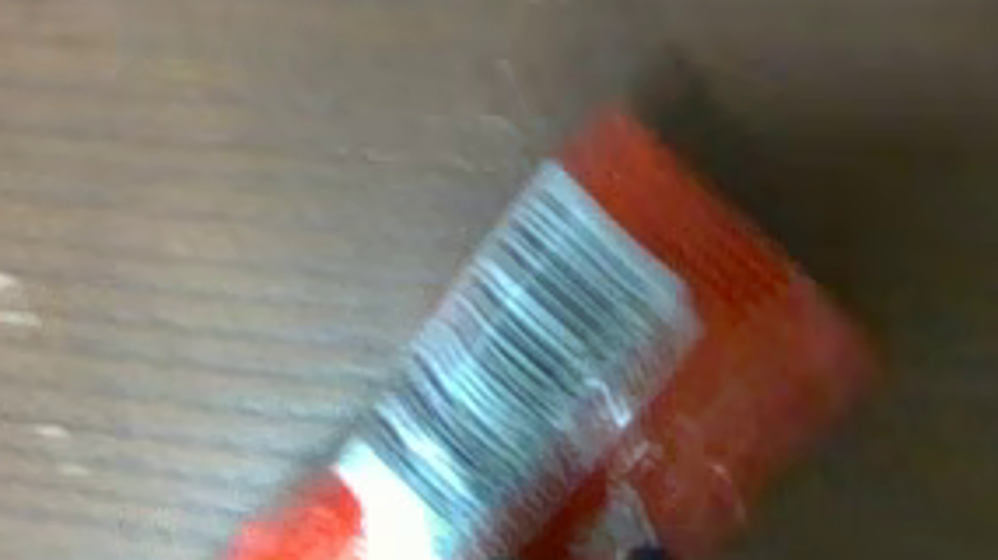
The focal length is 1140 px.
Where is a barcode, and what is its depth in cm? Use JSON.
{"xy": [558, 327], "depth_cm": 10.3}
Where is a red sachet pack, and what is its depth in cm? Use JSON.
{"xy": [628, 365], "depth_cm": 10.2}
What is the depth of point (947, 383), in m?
0.104
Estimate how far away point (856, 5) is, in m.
0.105
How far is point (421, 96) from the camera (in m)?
0.113
